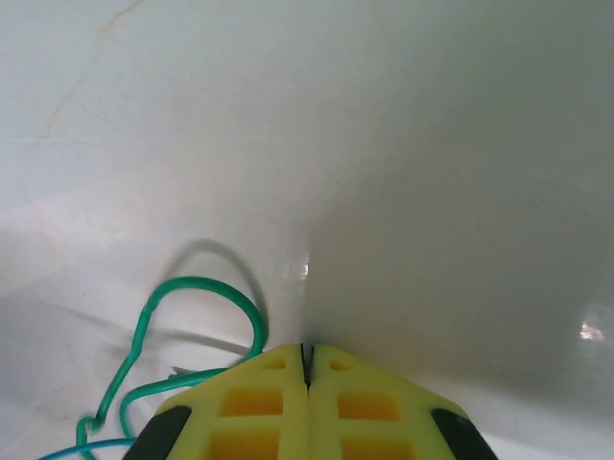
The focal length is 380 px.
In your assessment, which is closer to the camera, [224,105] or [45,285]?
[224,105]

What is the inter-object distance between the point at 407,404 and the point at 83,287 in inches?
4.13

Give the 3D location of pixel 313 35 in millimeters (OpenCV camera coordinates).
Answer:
(1, -35, 68)

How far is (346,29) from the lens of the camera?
0.066 metres

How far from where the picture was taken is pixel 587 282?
0.066 meters

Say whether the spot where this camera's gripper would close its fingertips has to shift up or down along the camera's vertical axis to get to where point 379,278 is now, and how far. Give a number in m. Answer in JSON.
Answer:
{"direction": "up", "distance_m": 0.023}

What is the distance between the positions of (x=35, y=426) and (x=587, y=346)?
0.213m

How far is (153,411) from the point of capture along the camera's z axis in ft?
0.429

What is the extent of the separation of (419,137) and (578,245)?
3.3cm

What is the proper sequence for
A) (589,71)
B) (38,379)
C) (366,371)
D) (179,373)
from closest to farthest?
(589,71)
(366,371)
(179,373)
(38,379)

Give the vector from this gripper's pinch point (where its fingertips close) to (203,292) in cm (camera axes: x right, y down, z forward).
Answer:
(-2.9, -1.7, 0.7)

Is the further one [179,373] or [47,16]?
[179,373]

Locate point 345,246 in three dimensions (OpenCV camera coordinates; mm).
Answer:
(9, 4, 81)

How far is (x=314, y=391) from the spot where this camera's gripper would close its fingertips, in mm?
26

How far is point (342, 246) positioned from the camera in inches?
3.21

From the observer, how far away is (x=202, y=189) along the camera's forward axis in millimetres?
89

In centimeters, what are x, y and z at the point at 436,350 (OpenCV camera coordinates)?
(2.9, 2.6, 8.2)

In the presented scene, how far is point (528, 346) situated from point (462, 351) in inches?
0.49

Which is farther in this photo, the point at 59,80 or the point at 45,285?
the point at 45,285

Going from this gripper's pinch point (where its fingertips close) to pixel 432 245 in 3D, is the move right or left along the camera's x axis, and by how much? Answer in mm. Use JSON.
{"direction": "right", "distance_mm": 24}

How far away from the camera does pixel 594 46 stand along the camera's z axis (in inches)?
2.16

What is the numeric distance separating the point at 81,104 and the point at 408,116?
3.14 inches

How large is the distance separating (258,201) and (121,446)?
0.406 feet

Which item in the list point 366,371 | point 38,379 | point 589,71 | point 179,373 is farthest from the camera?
point 38,379

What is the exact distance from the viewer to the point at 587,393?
0.241 feet

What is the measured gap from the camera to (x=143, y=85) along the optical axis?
0.085 metres

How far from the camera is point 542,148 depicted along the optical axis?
0.062 meters
